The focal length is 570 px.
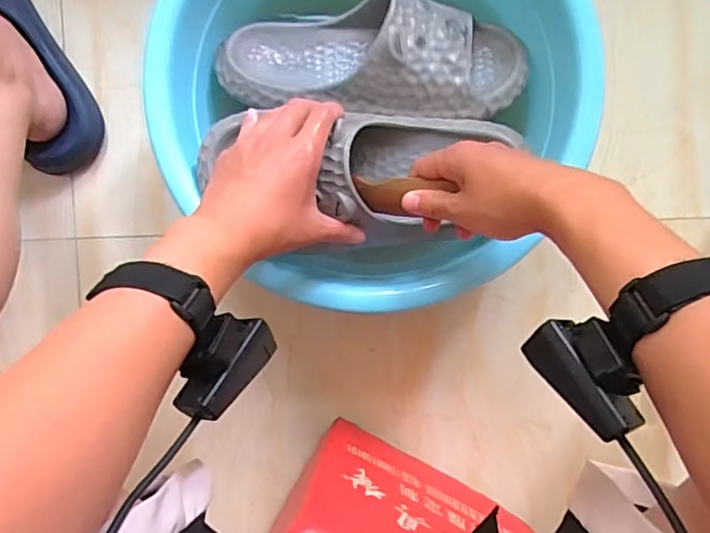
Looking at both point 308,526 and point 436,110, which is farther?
point 436,110

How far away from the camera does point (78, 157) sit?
0.659 metres

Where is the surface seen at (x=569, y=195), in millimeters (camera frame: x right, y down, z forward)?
(126, -41, 331)

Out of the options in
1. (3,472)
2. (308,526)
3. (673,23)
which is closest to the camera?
(3,472)

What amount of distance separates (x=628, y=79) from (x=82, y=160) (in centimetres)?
63.1

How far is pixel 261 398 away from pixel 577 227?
449mm

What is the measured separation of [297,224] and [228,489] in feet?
1.262

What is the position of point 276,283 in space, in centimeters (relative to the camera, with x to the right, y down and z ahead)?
(-6.9, 1.5, 50.1)

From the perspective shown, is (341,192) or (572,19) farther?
(572,19)

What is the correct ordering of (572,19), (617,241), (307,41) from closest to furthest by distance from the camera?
(617,241) → (572,19) → (307,41)

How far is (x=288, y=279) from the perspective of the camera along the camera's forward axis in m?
0.506

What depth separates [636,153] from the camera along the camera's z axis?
64.7 cm

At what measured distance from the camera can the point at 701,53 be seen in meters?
0.642

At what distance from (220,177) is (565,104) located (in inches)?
12.46

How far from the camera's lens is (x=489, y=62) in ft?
1.849

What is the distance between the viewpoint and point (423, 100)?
52.8cm

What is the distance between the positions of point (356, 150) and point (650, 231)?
279 millimetres

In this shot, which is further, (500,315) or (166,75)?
(500,315)

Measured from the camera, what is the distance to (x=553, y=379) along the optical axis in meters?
0.313

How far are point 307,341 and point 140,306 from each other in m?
0.357

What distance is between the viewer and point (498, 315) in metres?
0.667

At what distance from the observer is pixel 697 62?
642mm

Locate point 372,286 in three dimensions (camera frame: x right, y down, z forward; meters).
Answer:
(0.016, 0.019, 0.517)
